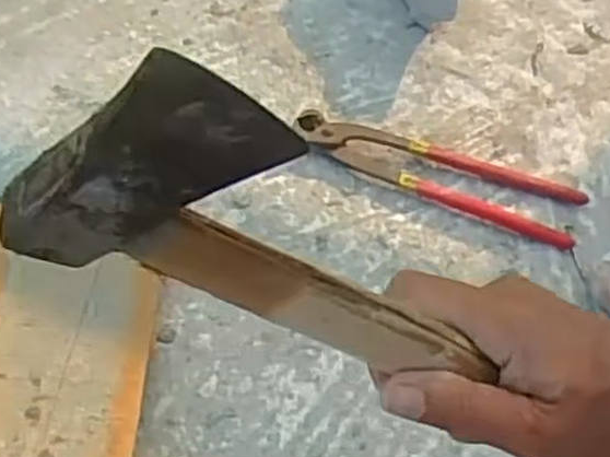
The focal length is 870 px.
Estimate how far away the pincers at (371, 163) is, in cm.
72.1
